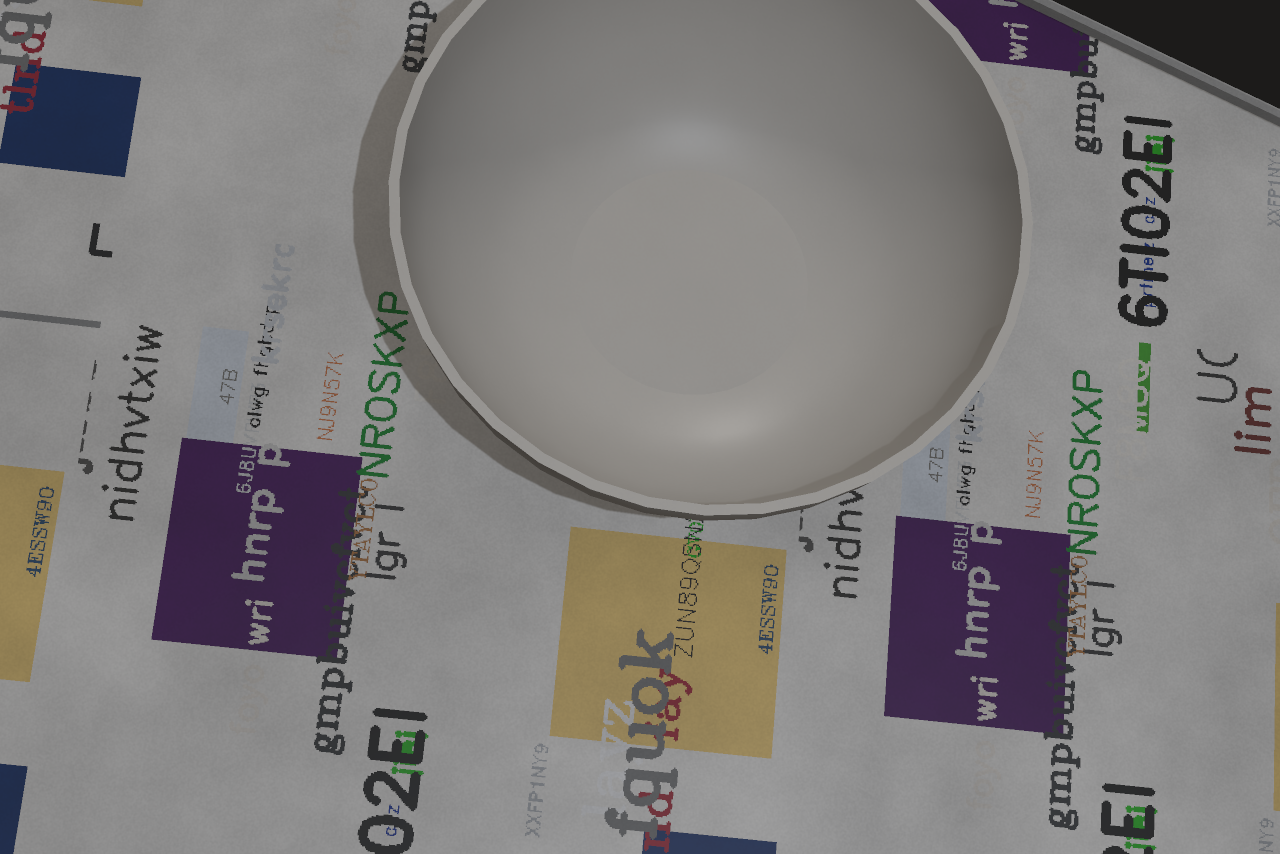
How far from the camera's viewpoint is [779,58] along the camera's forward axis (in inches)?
29.07

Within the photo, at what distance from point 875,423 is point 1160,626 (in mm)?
110

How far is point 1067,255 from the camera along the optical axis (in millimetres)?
756

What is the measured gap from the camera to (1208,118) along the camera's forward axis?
774 mm

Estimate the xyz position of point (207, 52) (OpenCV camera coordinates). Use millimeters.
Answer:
(-136, -118, 750)

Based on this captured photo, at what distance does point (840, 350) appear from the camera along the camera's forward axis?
0.73 metres

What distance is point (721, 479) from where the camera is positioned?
27.57 inches

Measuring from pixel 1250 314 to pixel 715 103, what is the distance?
182 mm

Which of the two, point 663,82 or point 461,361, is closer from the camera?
point 461,361

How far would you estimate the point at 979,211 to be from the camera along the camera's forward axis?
0.71 meters

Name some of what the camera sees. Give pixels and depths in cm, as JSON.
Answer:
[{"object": "bowl", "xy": [710, 240], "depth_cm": 74.2}]

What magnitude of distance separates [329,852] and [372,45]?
25.4 cm

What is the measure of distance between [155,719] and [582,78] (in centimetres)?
23.2

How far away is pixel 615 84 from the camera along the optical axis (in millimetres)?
740

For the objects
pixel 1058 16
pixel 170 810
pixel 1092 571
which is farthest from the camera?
pixel 1058 16

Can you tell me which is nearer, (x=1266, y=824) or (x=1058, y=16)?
(x=1266, y=824)

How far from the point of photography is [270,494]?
2.334ft

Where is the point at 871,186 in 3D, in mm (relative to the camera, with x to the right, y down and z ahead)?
(72, -75, 739)
